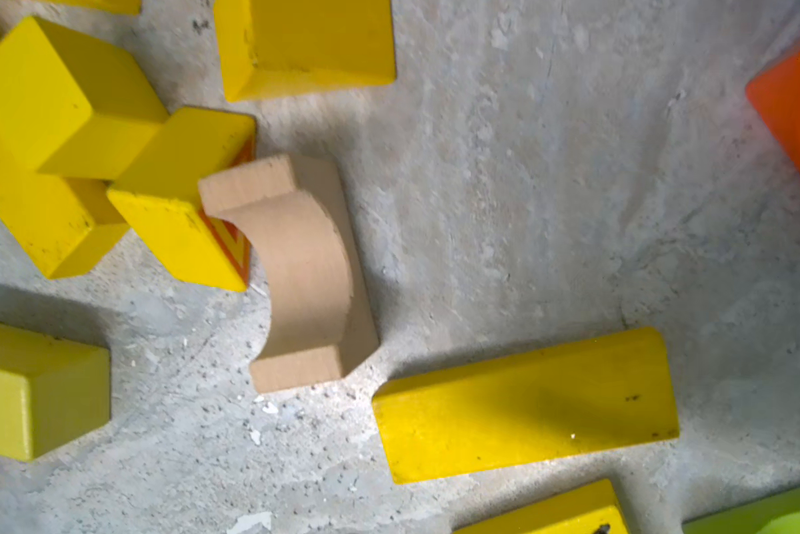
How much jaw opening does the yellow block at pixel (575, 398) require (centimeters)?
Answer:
Close to 3.2 cm.
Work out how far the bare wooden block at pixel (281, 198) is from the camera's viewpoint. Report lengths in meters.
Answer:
The depth is 0.124 m.
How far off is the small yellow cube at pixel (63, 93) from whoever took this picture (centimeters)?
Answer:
It's roughly 12.4 cm from the lens.
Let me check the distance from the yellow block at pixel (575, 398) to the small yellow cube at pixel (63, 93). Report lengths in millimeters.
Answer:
Roughly 166 mm.
